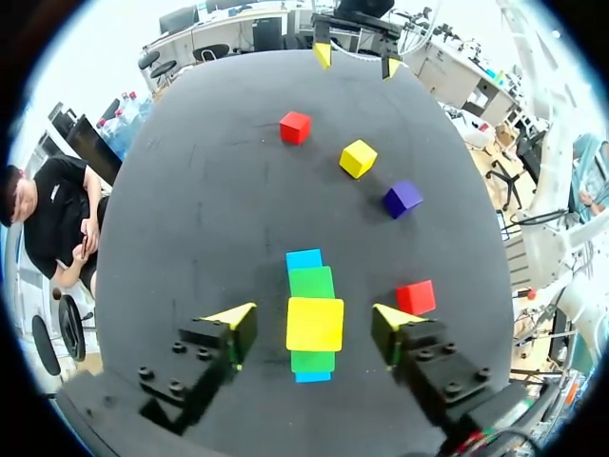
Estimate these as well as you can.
(1) Which is at a greater distance from the camera, the light blue cubes at (304, 260) or the green cubes at (311, 282)?
(a) the green cubes
(b) the light blue cubes
Solution: b
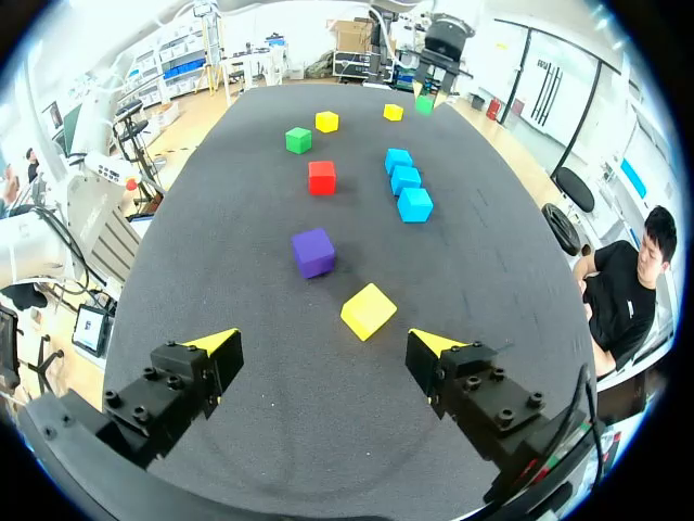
(2) Which is at a greater distance from the camera, the purple cube at (312, 253) or the surface at (157, 239)?
(a) the surface at (157, 239)
(b) the purple cube at (312, 253)
Solution: a
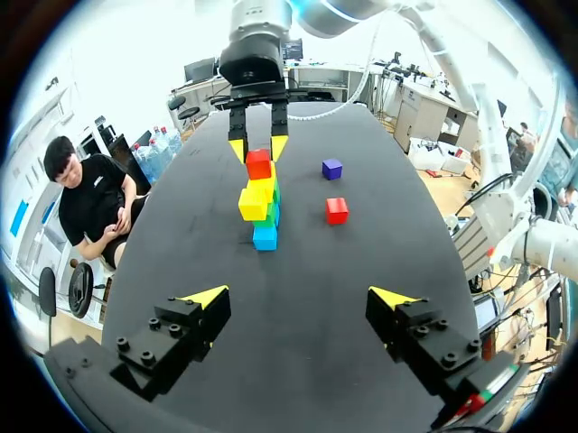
(3) Which is at a greater distance from the camera, the surface at (412, 202) or the loose red cube at (336, 209)?
(a) the loose red cube at (336, 209)
(b) the surface at (412, 202)
Solution: b
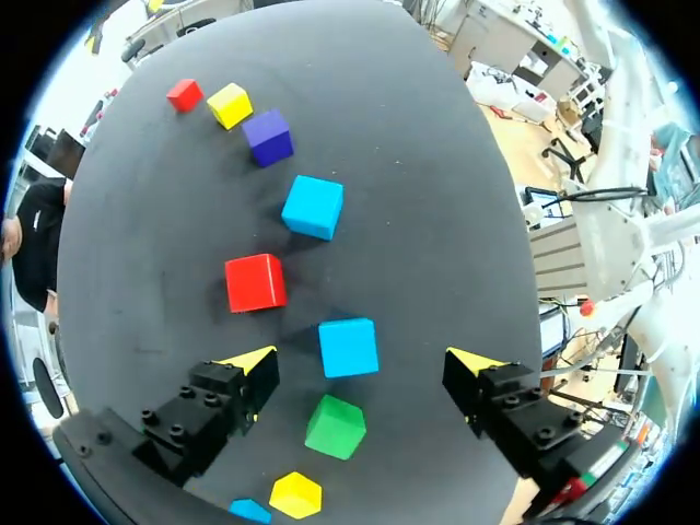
(4) Which is at a greater distance from the camera, the blue cube at (349, 348) or the surface at (301, 232)?
(a) the surface at (301, 232)
(b) the blue cube at (349, 348)
Solution: a
